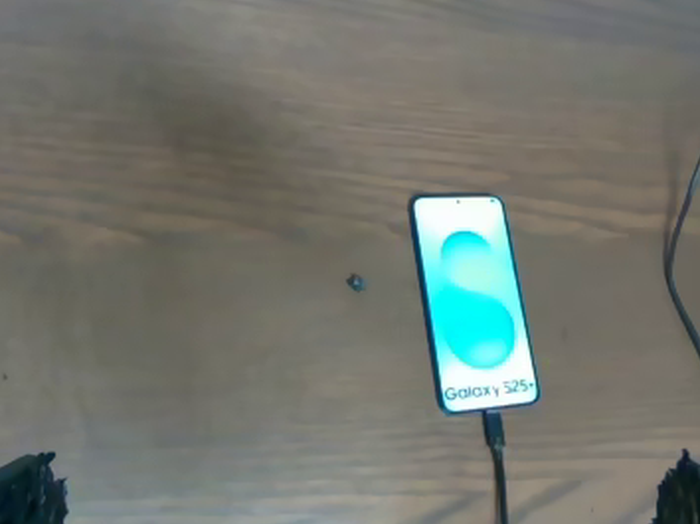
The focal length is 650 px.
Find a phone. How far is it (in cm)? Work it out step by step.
Pixel: (471, 293)
Edges: (451, 194), (491, 408)
Size in the image = sqrt((491 - 451)^2 + (408 - 194)^2) = 218 px
True size: about 15.9 cm
Distance from the camera = focal length * true size / size in the image = 650 * 15.9 / 218 = 47.4 cm
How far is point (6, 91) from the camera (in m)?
0.42
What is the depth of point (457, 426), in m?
0.44
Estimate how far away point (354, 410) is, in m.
0.42
